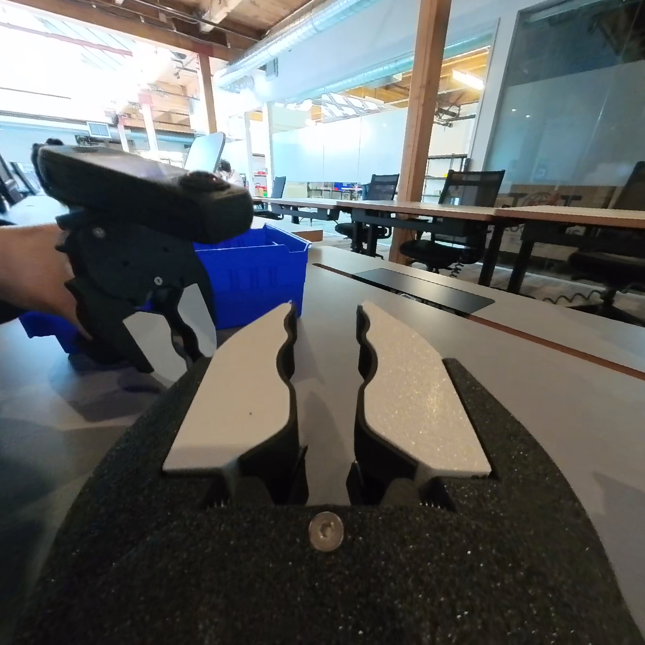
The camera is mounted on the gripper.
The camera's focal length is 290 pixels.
The real-world distance between the surface at (388, 402) and the surface at (546, 541) is approximately 38 mm.
Along the camera's viewing axis, the surface at (546, 541) is 48 mm out.
By my estimate, the surface at (80, 386) is 265 mm from the camera.
